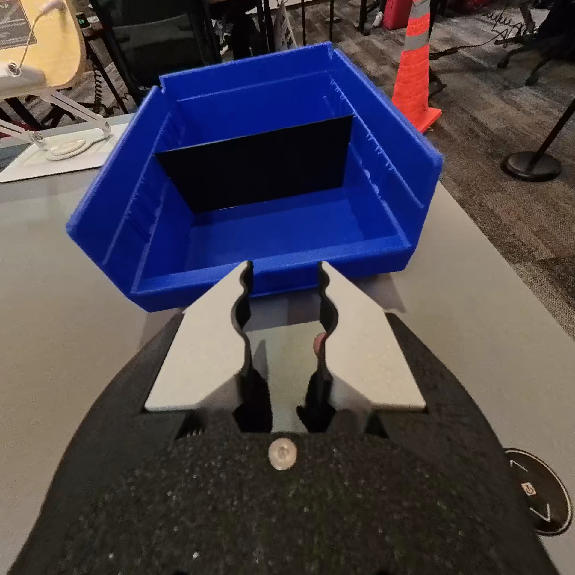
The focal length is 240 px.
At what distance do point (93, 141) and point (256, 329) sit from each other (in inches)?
20.69

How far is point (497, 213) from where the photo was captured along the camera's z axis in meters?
1.12

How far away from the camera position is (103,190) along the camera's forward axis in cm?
16.6

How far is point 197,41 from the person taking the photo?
1276 mm

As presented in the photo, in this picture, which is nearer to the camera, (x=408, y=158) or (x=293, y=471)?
(x=293, y=471)

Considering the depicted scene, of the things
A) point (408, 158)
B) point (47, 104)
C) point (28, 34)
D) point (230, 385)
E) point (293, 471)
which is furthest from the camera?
point (47, 104)

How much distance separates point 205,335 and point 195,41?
1.85m

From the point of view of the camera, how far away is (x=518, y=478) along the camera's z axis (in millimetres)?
129

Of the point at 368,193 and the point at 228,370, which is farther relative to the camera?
the point at 368,193

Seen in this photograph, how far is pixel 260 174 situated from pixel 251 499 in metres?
0.27

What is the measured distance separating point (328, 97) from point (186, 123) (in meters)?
0.19

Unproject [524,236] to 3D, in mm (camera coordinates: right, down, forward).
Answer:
(1010, -218, 1026)

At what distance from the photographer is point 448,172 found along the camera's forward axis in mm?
1323

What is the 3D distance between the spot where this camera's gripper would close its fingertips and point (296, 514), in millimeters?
123

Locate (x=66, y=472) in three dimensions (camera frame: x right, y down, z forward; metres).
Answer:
(-0.046, 0.039, 0.050)

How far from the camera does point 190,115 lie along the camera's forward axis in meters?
0.33

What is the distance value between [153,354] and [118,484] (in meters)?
0.04

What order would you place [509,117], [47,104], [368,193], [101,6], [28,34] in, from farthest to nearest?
[47,104] > [509,117] > [101,6] > [28,34] > [368,193]

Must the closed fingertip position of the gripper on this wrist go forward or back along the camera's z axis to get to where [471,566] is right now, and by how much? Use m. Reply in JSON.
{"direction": "back", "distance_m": 0.115}

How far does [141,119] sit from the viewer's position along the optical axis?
0.23 meters

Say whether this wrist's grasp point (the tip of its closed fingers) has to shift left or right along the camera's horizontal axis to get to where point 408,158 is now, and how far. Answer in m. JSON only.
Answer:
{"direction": "right", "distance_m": 0.078}

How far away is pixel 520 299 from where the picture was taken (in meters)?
0.18

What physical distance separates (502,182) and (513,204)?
6.65 inches

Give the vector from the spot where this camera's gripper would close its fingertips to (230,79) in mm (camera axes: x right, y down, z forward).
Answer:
(-70, -246, 150)

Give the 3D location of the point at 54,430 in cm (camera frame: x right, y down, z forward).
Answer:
(-16.8, 10.3, 17.4)

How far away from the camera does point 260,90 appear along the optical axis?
12.26 inches

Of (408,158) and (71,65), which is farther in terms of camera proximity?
(71,65)
